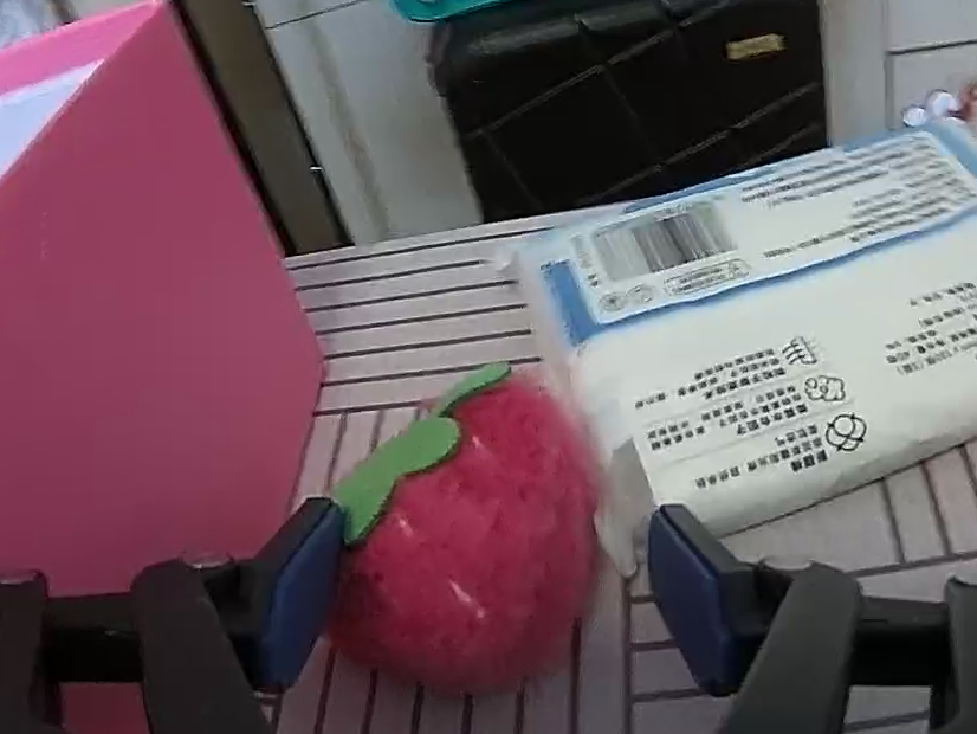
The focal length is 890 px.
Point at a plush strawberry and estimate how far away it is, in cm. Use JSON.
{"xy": [467, 572], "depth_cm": 13.6}
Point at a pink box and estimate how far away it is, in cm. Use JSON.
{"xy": [7, 316], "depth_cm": 11.4}
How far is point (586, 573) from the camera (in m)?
0.146
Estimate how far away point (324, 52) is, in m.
0.928
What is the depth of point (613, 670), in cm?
15.0
